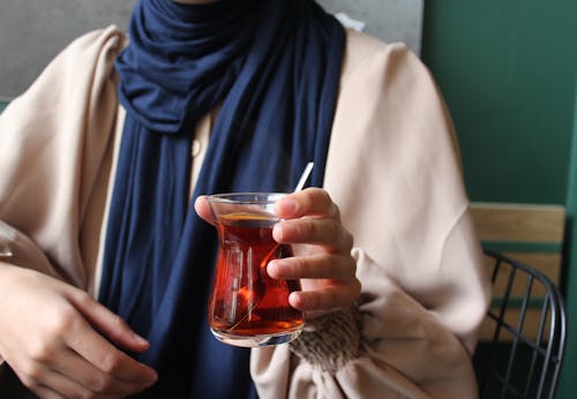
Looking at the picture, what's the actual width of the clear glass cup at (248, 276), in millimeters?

50mm

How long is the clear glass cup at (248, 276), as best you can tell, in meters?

0.091m

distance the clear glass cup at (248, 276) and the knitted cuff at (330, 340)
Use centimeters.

9.2cm

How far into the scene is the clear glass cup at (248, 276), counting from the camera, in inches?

18.9in

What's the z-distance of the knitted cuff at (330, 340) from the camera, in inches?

21.2in

